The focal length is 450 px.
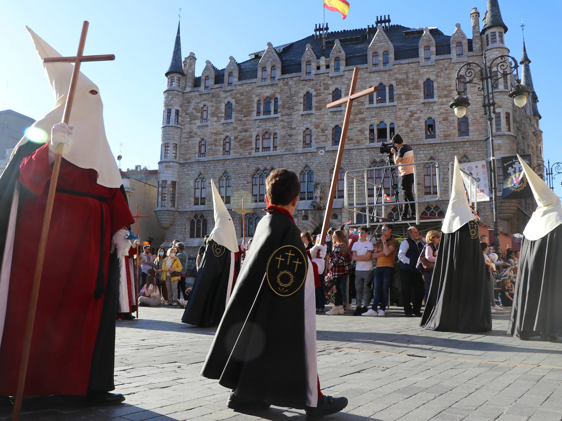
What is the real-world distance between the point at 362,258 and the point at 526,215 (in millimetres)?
26884

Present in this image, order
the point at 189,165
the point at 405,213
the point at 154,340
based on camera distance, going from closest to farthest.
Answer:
the point at 154,340
the point at 405,213
the point at 189,165

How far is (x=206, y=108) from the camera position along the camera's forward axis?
35288 mm

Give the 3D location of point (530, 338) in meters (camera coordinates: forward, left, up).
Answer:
(5.96, -3.33, -1.72)

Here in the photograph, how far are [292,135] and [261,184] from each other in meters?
4.17

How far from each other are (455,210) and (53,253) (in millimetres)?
5774

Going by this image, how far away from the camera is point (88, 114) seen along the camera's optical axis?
3309mm

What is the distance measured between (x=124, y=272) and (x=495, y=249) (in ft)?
34.8

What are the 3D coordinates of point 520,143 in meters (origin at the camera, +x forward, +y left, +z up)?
(31.07, -16.68, 4.66)

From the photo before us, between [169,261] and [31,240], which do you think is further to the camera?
[169,261]

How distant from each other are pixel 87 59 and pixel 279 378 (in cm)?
246

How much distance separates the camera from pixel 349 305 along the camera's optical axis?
34.9 feet

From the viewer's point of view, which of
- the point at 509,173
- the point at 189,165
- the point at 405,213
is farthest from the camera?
the point at 189,165

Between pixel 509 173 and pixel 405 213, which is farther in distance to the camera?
pixel 509 173

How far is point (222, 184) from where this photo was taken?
33.8 m

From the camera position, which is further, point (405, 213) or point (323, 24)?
point (323, 24)

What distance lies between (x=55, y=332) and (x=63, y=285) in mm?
294

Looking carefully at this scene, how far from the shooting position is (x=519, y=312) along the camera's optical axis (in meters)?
5.98

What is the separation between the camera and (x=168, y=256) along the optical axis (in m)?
12.9

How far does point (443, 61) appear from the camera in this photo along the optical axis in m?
29.2

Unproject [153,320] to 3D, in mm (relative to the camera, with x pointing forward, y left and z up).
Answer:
(8621, 2414, -2083)

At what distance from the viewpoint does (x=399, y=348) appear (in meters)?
5.23

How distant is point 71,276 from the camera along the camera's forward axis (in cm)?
297
